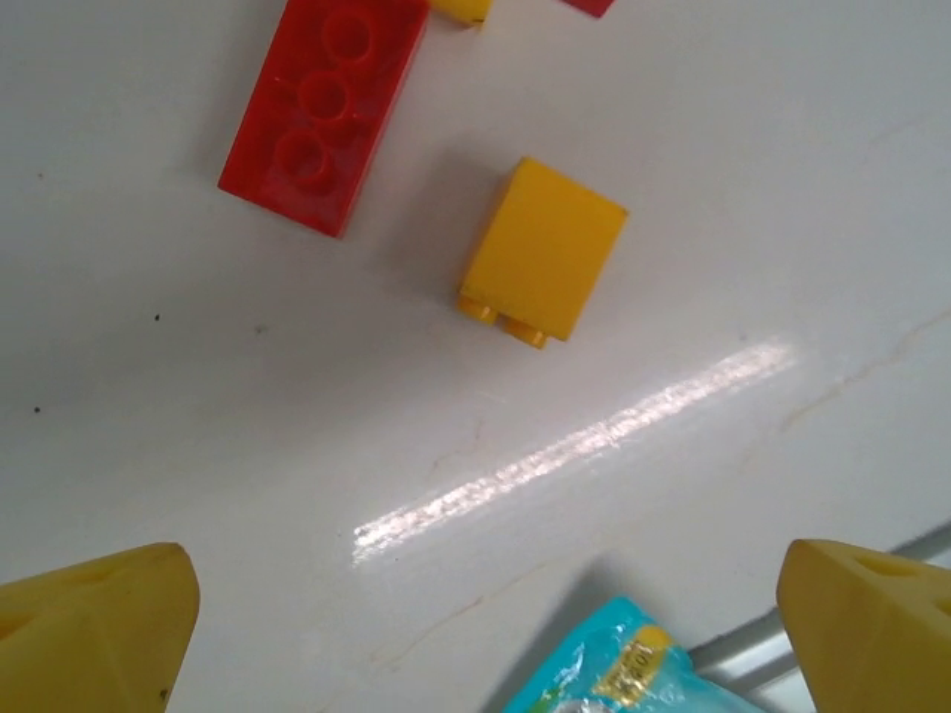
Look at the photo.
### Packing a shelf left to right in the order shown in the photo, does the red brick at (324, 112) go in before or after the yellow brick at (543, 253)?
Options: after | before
before

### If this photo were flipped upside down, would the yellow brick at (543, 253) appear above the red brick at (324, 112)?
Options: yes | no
yes

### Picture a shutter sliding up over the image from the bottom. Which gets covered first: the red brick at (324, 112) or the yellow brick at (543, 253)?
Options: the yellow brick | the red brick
the yellow brick

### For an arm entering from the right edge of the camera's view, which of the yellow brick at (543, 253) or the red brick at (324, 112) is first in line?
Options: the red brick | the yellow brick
the yellow brick

